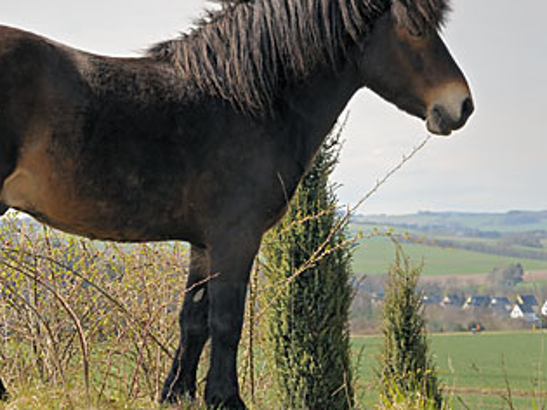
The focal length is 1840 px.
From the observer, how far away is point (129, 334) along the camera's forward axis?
17192mm

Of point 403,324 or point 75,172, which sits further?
point 403,324

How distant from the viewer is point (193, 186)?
37.5 ft

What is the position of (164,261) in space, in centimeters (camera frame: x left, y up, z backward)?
(120, -62, -2022)

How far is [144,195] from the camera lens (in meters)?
11.3

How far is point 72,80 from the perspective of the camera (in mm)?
11036

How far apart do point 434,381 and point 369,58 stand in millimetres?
11988

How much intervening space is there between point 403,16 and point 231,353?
234cm

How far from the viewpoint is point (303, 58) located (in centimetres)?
1167

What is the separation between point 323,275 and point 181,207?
9.45 meters

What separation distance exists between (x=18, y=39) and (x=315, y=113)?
205cm

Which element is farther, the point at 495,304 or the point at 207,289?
the point at 495,304

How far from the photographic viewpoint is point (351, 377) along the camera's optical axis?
62.5 feet

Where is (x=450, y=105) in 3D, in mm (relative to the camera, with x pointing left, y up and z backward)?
(-1098, 619, -11407)

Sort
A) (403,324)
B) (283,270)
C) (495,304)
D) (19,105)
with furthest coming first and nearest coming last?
(495,304)
(403,324)
(283,270)
(19,105)

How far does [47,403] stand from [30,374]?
3963mm

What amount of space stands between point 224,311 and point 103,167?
1155mm

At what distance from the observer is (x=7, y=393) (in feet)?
37.6

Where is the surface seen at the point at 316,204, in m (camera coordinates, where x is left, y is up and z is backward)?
(-0.50, 0.01, -21.24)

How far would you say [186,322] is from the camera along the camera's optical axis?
1211 centimetres

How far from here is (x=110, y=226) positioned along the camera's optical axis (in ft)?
37.3

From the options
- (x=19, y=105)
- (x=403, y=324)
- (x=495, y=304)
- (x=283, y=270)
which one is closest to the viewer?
(x=19, y=105)

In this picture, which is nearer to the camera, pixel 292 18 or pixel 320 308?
pixel 292 18
